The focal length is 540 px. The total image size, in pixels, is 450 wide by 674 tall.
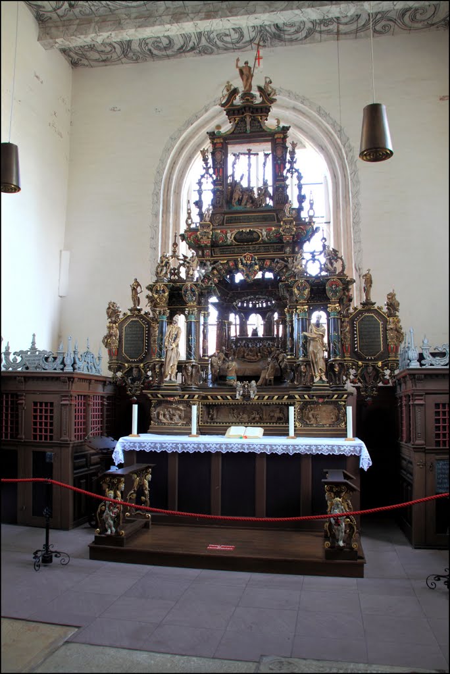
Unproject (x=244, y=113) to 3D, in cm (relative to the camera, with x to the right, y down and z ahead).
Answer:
(33, -378, 914)

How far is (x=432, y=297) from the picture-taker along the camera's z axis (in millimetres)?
11586

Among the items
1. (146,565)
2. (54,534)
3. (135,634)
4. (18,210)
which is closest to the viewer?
(135,634)

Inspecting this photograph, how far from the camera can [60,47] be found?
12.9m

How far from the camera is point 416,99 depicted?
40.3 feet

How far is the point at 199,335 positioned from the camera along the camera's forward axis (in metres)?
8.91

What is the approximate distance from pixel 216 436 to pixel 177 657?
4.37m

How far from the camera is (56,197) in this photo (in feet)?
42.8

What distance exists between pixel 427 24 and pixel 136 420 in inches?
439

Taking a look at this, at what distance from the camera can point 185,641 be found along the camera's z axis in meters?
4.06

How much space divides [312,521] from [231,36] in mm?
11210

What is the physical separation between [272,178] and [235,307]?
2.25m

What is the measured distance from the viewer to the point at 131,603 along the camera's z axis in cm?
484

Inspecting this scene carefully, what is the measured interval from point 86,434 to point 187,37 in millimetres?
9878

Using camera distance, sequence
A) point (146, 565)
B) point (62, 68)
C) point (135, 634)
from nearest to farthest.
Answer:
point (135, 634), point (146, 565), point (62, 68)

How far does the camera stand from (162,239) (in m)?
13.0

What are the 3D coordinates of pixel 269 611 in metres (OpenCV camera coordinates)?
(0.38, 2.38, 4.68)

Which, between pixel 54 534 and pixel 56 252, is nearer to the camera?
pixel 54 534

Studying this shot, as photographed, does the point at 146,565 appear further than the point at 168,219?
No

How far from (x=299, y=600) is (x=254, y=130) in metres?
7.21

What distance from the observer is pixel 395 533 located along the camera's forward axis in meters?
7.75

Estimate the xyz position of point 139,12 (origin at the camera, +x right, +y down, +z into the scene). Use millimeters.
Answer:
(-1949, -7371, 12250)

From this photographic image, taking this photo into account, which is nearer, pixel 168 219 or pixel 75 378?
pixel 75 378
